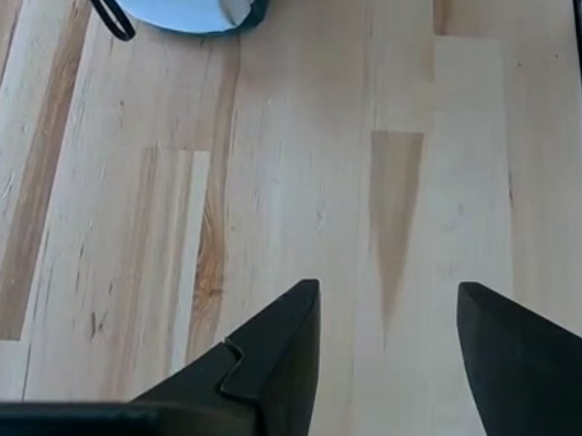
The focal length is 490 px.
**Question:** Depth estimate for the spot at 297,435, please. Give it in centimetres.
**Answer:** I'd estimate 8 centimetres.

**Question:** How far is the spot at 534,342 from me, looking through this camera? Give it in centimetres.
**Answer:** Somewhere near 7 centimetres.

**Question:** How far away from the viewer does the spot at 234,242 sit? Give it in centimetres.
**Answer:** About 28 centimetres from the camera.

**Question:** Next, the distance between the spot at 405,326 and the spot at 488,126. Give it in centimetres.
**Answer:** ~13 centimetres

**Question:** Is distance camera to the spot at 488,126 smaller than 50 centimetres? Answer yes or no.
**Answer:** yes

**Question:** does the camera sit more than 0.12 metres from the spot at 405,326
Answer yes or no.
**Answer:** yes

